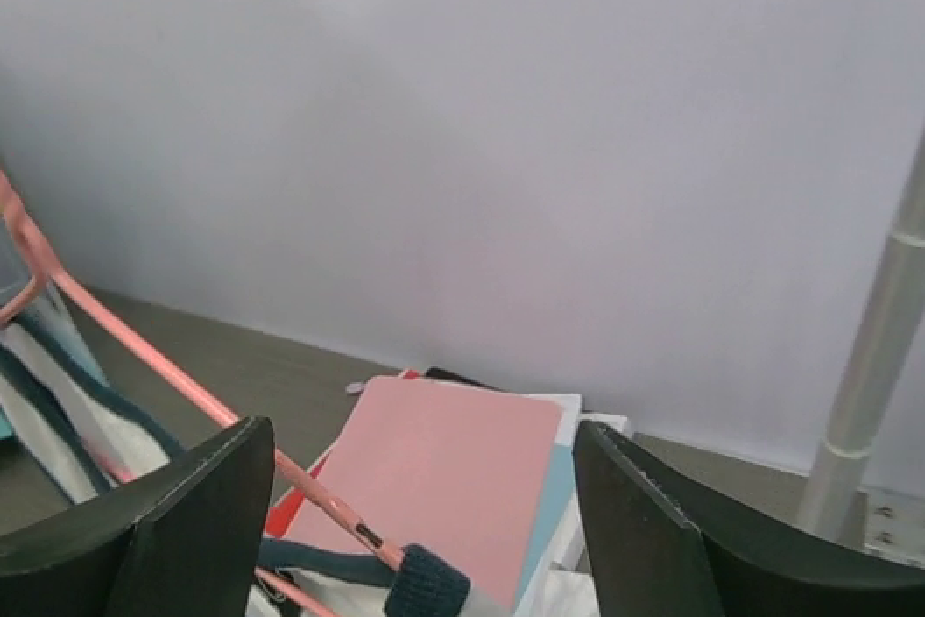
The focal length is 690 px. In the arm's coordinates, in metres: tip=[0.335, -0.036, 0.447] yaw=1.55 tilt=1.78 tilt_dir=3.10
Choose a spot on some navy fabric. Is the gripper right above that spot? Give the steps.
Navy fabric: at (428, 593)
Going straight down, the gripper lands: below the picture
Error right in the picture ≈ -0.001 m
Error up in the picture ≈ -0.024 m, ignoring height (the point only appears above the landing spot because of the viewpoint)
Picture right, in the arm's axes = (cos(yaw), sin(yaw)) = (cos(1.55), sin(1.55)) = (0.021, 1.000)
Picture up, in the arm's axes = (-sin(yaw), cos(yaw)) = (-1.000, 0.021)
Move = error right × picture right + error up × picture up = -0.001 × (0.021, 1.000) + (-0.024) × (-1.000, 0.021) = (0.024, -0.002) m
New position = tip + move = (0.335, -0.036) + (0.024, -0.002) = (0.359, -0.038) m
Length of the move = √(0.024² + (-0.002)²) = 0.024 m
Lined up (within 0.02 m)? 0.024 ≥ 0.02, so no
